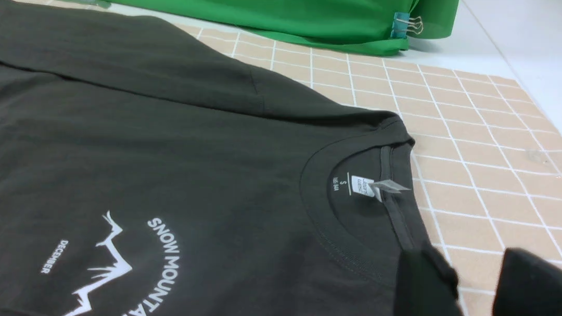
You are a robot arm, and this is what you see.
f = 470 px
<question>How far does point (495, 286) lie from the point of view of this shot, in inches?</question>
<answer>4.1in.</answer>
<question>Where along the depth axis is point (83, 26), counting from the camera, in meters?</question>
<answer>0.588m.</answer>
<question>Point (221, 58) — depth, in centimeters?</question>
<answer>56.7cm.</answer>
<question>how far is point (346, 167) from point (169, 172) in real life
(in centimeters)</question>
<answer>15.3cm.</answer>
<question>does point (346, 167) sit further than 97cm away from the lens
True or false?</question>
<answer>False.</answer>
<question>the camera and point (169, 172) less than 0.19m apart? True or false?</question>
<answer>False.</answer>
